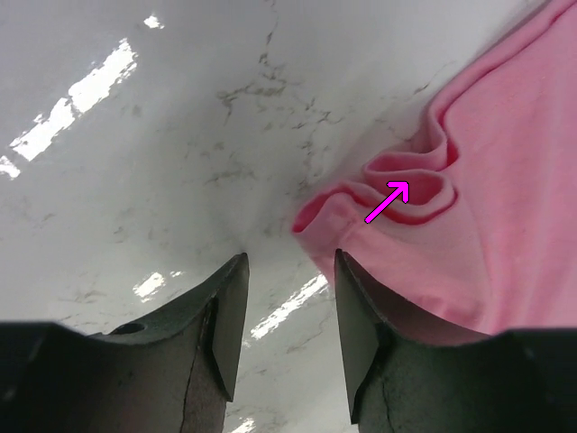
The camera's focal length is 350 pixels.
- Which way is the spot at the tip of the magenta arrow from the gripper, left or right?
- Right
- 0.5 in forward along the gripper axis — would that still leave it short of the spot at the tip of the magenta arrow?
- Yes
